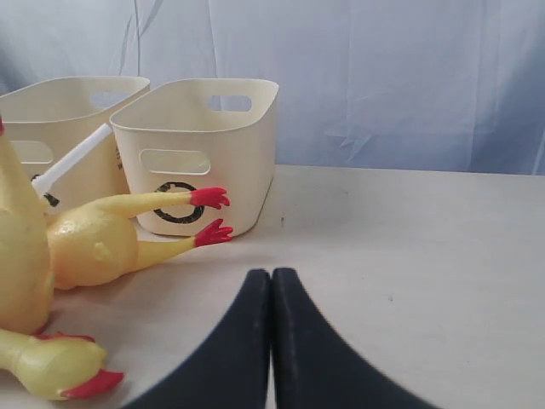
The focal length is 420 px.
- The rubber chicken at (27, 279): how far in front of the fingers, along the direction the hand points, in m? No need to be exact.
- 0.20 metres.
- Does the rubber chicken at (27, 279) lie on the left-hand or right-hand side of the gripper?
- Left.
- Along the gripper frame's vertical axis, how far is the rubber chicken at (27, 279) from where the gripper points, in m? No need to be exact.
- Down 0.12 metres.
